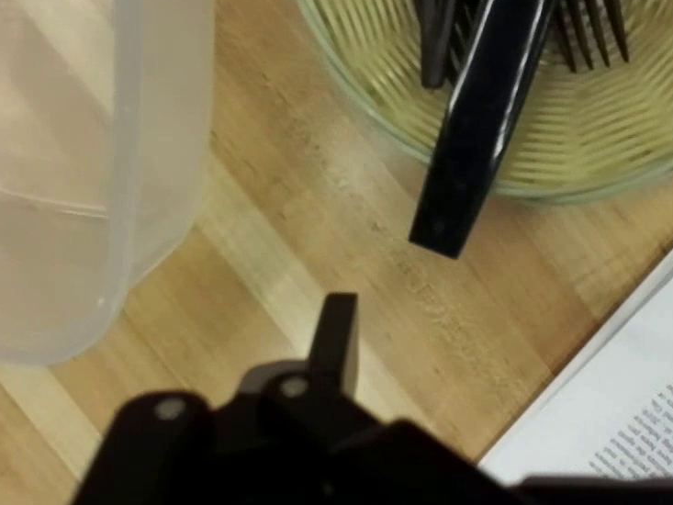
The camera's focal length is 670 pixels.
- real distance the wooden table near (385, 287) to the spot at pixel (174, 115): 0.103 metres
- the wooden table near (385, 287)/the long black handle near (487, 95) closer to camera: the long black handle
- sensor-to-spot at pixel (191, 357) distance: 0.305 metres
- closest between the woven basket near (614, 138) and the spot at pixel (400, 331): the woven basket near (614, 138)
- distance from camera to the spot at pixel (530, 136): 0.207 metres
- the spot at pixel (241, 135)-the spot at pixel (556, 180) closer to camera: the spot at pixel (556, 180)
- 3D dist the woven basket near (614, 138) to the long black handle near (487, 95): 0.045 metres
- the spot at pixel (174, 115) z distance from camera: 0.261 metres
